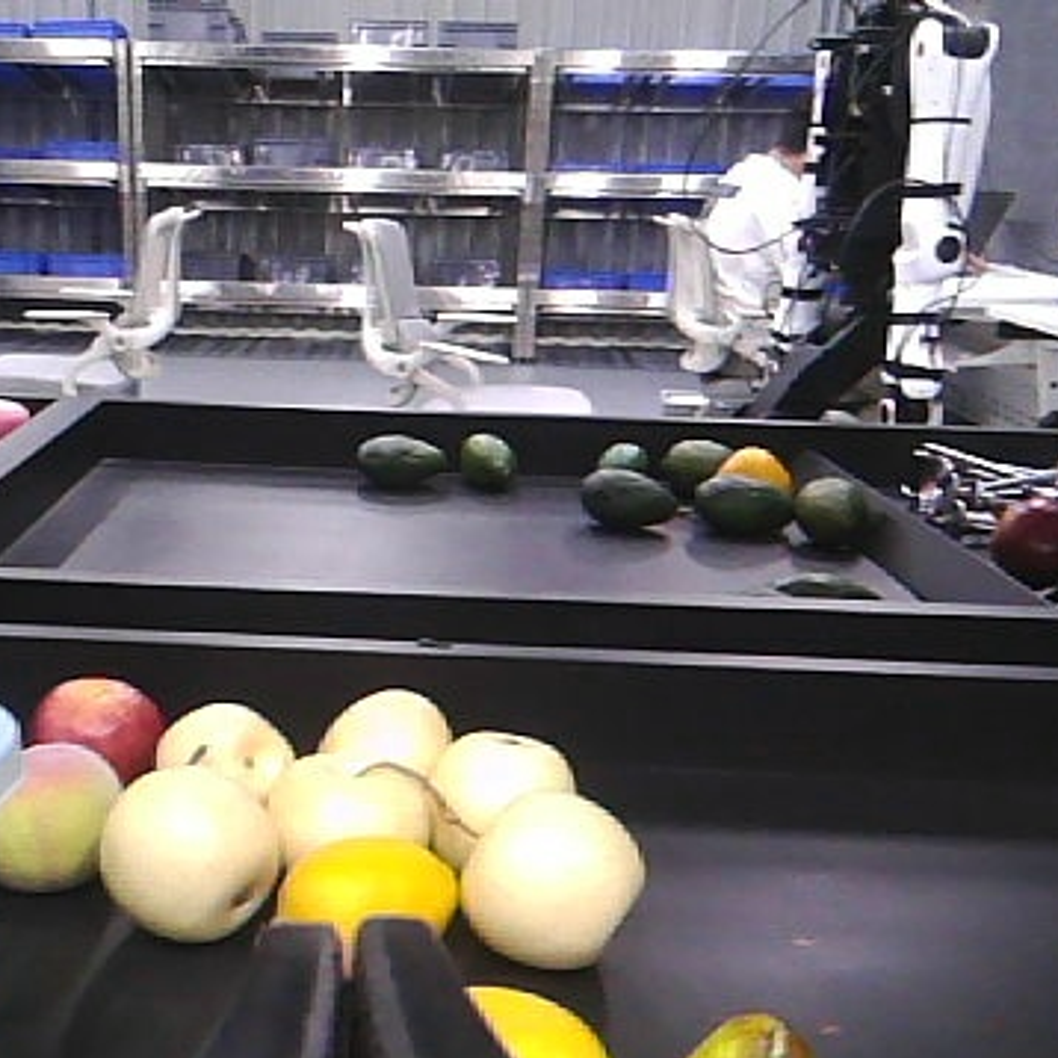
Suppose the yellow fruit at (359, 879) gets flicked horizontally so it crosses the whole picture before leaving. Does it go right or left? right
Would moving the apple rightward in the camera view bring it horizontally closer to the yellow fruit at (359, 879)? yes
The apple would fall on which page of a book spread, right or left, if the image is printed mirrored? right
